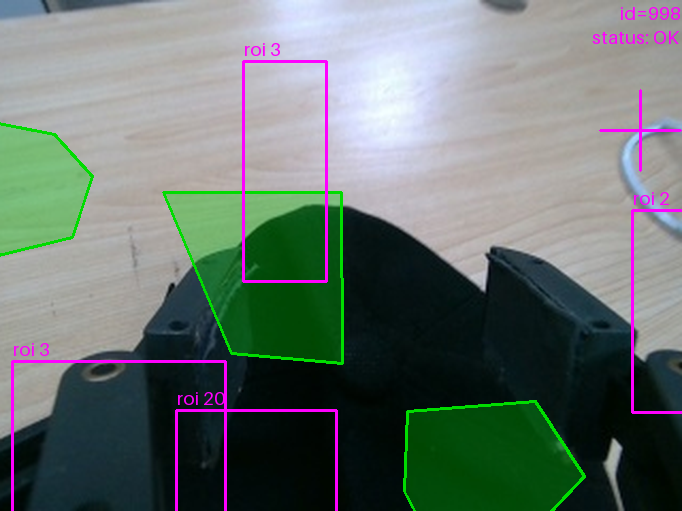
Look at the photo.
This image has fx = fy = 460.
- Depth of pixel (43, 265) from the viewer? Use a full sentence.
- Pixel (43, 265) sits 24.2 cm from the camera.
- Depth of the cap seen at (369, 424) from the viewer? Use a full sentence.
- The camera sees the cap seen at (369, 424) at a depth of 19.8 cm.
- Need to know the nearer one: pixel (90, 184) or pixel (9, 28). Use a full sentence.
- Of pixel (90, 184) and pixel (9, 28), nearest the camera position is pixel (90, 184).
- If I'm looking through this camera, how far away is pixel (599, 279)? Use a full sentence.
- The z-distance from the camera to pixel (599, 279) is 27.6 cm.
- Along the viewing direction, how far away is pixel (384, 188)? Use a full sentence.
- Pixel (384, 188) sits 30.2 cm from the camera.
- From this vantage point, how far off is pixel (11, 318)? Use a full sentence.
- The distance from the camera to pixel (11, 318) is 22.2 cm.
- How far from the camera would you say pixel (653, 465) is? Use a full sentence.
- Looking through the camera, pixel (653, 465) is about 6.2 cm away.
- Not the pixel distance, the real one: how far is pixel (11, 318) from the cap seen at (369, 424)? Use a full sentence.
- Going straight from pixel (11, 318) to the cap seen at (369, 424) covers 18.3 cm.
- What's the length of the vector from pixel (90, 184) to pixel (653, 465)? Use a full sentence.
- The actual distance between pixel (90, 184) and pixel (653, 465) is close to 30.0 cm.
